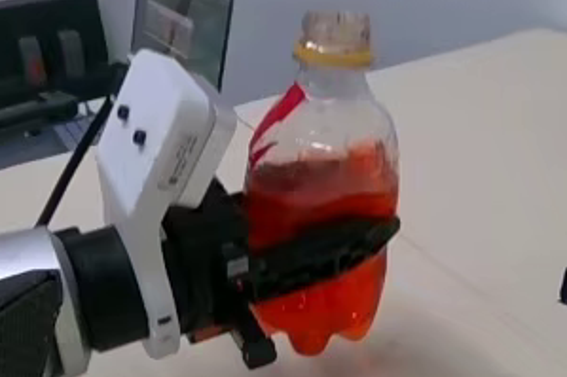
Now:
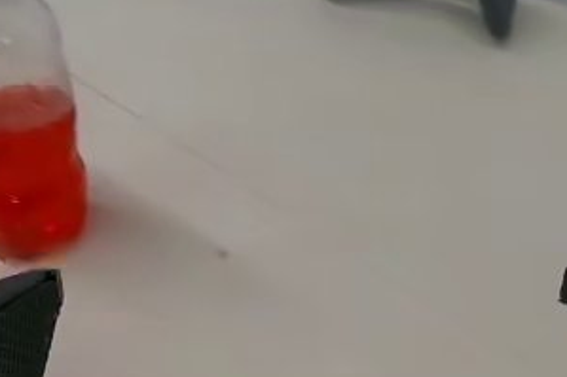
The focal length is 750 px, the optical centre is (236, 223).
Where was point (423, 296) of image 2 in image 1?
out of view
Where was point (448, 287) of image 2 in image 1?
out of view
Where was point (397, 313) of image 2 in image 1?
out of view
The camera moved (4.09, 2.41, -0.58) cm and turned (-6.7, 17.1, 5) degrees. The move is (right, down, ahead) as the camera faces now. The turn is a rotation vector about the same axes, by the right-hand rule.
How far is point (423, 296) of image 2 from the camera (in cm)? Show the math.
Match in image 1: out of view, so can't triangulate
Depth ≈ 34.1 cm
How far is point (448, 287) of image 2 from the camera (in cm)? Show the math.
Match in image 1: out of view, so can't triangulate
Depth ≈ 34.6 cm
